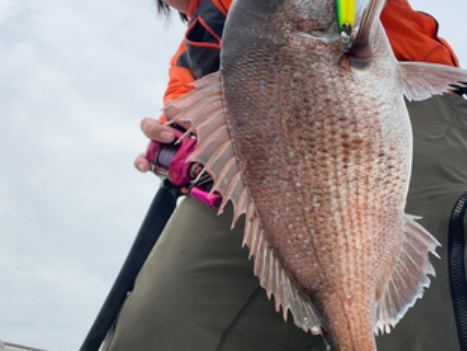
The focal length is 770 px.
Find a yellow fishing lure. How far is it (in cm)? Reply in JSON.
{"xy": [345, 0], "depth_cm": 67.5}
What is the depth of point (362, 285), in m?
0.693
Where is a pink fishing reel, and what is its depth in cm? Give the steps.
Location: (181, 166)
Edges: (158, 142), (216, 208)
Size in pixels = √((216 - 158)² + (208 - 142)²) = 88 px
Actual size ≈ 11.0 cm
Depth = focal length × actual size / size in pixels = 770 × 11.0 / 88 = 96.2 cm
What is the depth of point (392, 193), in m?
0.687
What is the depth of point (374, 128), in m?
0.687
